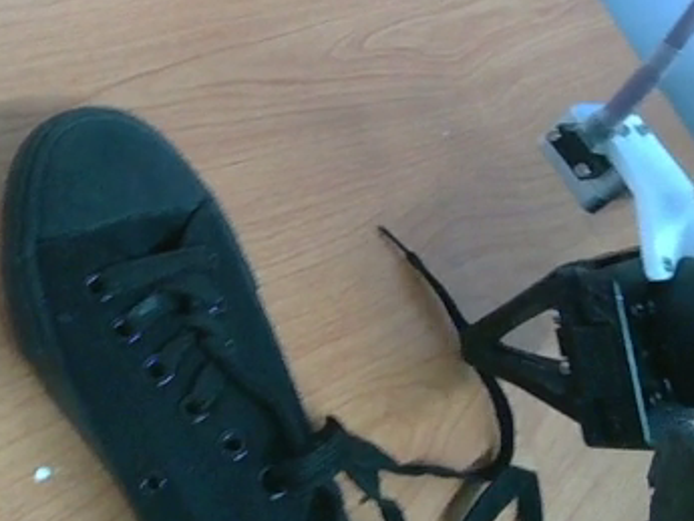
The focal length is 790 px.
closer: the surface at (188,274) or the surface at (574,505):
surface at (188,274)
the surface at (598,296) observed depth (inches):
11
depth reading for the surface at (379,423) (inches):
14
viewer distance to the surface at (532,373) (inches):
14
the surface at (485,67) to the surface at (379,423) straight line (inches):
10
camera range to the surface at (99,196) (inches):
10
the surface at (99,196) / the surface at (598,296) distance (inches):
7
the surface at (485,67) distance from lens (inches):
20
